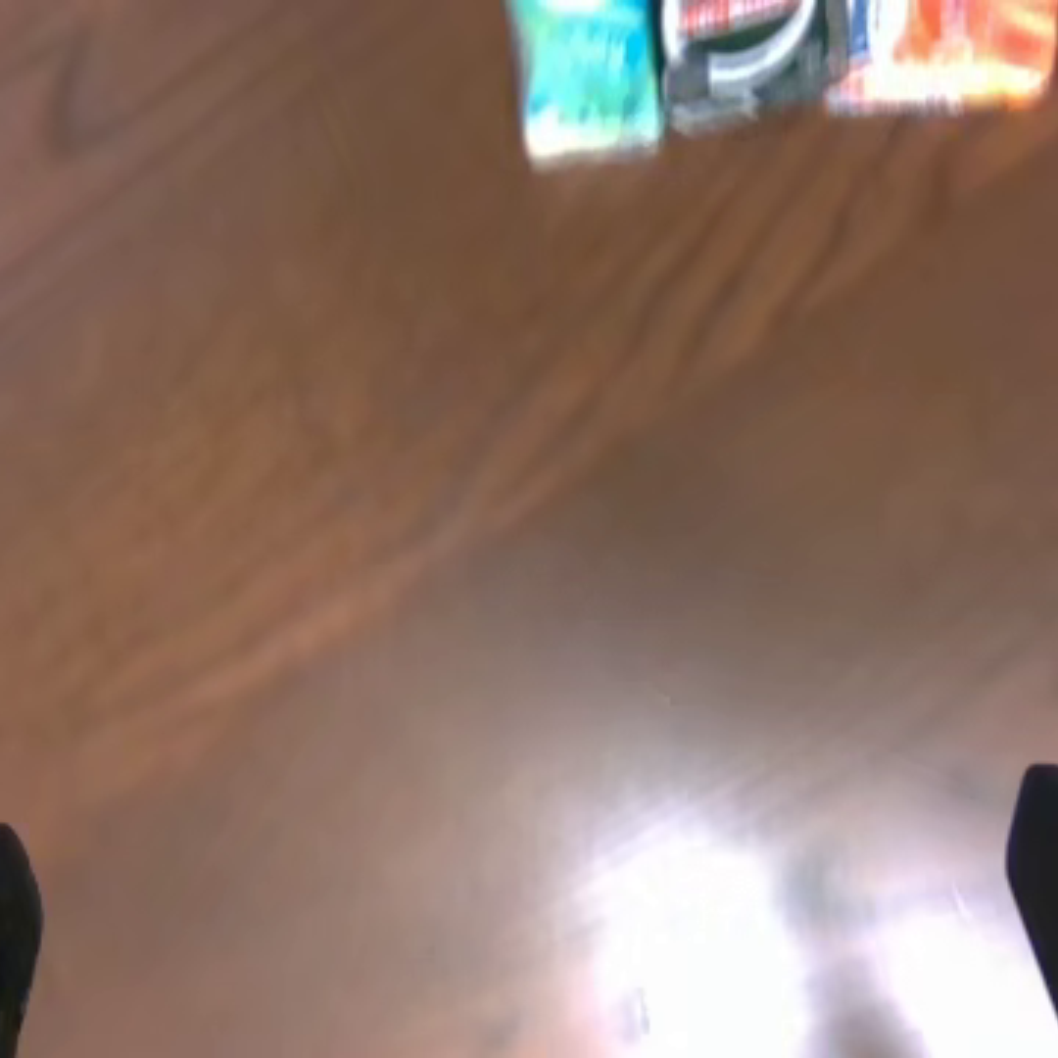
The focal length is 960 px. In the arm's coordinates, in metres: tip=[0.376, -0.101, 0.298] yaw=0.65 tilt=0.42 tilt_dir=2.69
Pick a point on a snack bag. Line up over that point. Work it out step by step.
Snack bag: pixel (941, 54)
Going straight down, the gripper lands at: (643, 572)
Gap right in the image ≈ 0.103 m
Gap up in the image ≈ 0.190 m
Image right, in the arm's axes = (cos(yaw), sin(yaw)) = (cos(0.65), sin(0.65)) = (0.796, 0.605)
Image up, in the arm's axes = (-sin(yaw), cos(yaw)) = (-0.605, 0.796)
Move = gap right * image right + gap up * image up = 0.103 * (0.796, 0.605) + 0.190 * (-0.605, 0.796) = (-0.033, 0.214) m
Goal = tip + move = (0.376, -0.101) + (-0.033, 0.214) = (0.343, 0.113) m
Length of the move = sqrt((-0.033)^2 + 0.214^2) = 0.217 m
Lined up before moving (within 0.02 m)? 0.217 >= 0.02, so no
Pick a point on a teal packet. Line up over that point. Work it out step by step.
Teal packet: pixel (612, 86)
Going straight down, the gripper lands at: (643, 572)
Gap right in the image ≈ -0.012 m
Gap up in the image ≈ 0.184 m
Image right, in the arm's axes = (cos(yaw), sin(yaw)) = (cos(0.65), sin(0.65)) = (0.796, 0.605)
Image up, in the arm's axes = (-sin(yaw), cos(yaw)) = (-0.605, 0.796)
Move = gap right * image right + gap up * image up = -0.012 * (0.796, 0.605) + 0.184 * (-0.605, 0.796) = (-0.121, 0.139) m
Goal = tip + move = (0.376, -0.101) + (-0.121, 0.139) = (0.255, 0.038) m
Length of the move = sqrt((-0.121)^2 + 0.139^2) = 0.184 m
Lined up before moving (within 0.02 m)? 0.184 >= 0.02, so no
